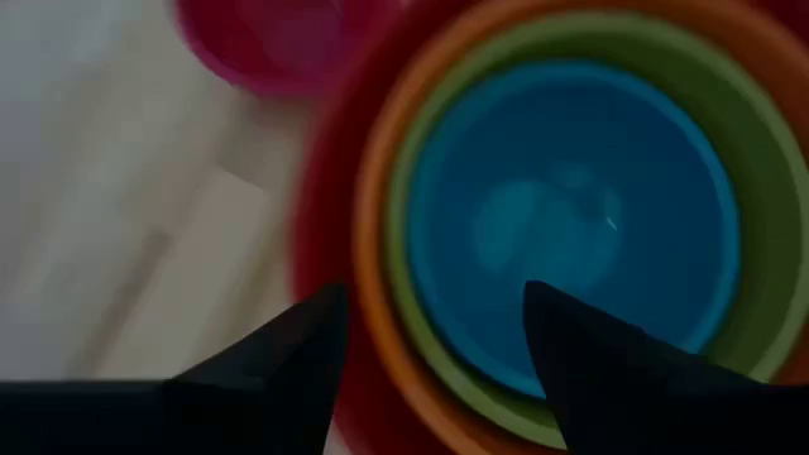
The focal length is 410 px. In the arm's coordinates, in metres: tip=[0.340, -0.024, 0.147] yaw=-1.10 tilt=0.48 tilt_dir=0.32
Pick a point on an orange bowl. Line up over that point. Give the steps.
Orange bowl: at (726, 20)
Spot straight below the gripper: (421, 297)
Gap right in the image: about 0.129 m
Gap up in the image: about 0.116 m
Image right, in the arm's axes = (cos(yaw), sin(yaw)) = (cos(-1.10), sin(-1.10)) = (0.454, -0.891)
Image up, in the arm's axes = (-sin(yaw), cos(yaw)) = (0.891, 0.454)
Move = gap right * image right + gap up * image up = 0.129 * (0.454, -0.891) + 0.116 * (0.891, 0.454) = (0.162, -0.062) m
New position = tip + move = (0.340, -0.024) + (0.162, -0.062) = (0.502, -0.086) m
Distance to move = sqrt(0.162^2 + (-0.062)^2) = 0.173 m
Already lined up (within 0.02 m)? 0.173 >= 0.02, so no
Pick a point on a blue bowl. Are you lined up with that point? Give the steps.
Blue bowl: at (571, 194)
Spot straight below the gripper: (421, 297)
Gap right in the image: about 0.085 m
Gap up in the image: about 0.053 m
Image right, in the arm's axes = (cos(yaw), sin(yaw)) = (cos(-1.10), sin(-1.10)) = (0.454, -0.891)
Image up, in the arm's axes = (-sin(yaw), cos(yaw)) = (0.891, 0.454)
Move = gap right * image right + gap up * image up = 0.085 * (0.454, -0.891) + 0.053 * (0.891, 0.454) = (0.086, -0.052) m
New position = tip + move = (0.340, -0.024) + (0.086, -0.052) = (0.426, -0.076) m
Distance to move = sqrt(0.086^2 + (-0.052)^2) = 0.100 m
Lined up (within 0.02 m)? 0.100 >= 0.02, so no
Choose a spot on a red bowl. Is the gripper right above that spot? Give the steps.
Red bowl: at (279, 46)
Spot straight below the gripper: (421, 297)
Gap right in the image: about -0.079 m
Gap up in the image: about 0.149 m
Image right, in the arm's axes = (cos(yaw), sin(yaw)) = (cos(-1.10), sin(-1.10)) = (0.454, -0.891)
Image up, in the arm's axes = (-sin(yaw), cos(yaw)) = (0.891, 0.454)
Move = gap right * image right + gap up * image up = -0.079 * (0.454, -0.891) + 0.149 * (0.891, 0.454) = (0.097, 0.138) m
New position = tip + move = (0.340, -0.024) + (0.097, 0.138) = (0.437, 0.114) m
Distance to move = sqrt(0.097^2 + 0.138^2) = 0.169 m
Lined up (within 0.02 m)? 0.169 >= 0.02, so no
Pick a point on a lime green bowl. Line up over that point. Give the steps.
Lime green bowl: at (625, 39)
Spot straight below the gripper: (421, 297)
Gap right in the image: about 0.094 m
Gap up in the image: about 0.117 m
Image right, in the arm's axes = (cos(yaw), sin(yaw)) = (cos(-1.10), sin(-1.10)) = (0.454, -0.891)
Image up, in the arm's axes = (-sin(yaw), cos(yaw)) = (0.891, 0.454)
Move = gap right * image right + gap up * image up = 0.094 * (0.454, -0.891) + 0.117 * (0.891, 0.454) = (0.147, -0.031) m
New position = tip + move = (0.340, -0.024) + (0.147, -0.031) = (0.487, -0.055) m
Distance to move = sqrt(0.147^2 + (-0.031)^2) = 0.150 m
Already lined up (within 0.02 m)? 0.150 >= 0.02, so no
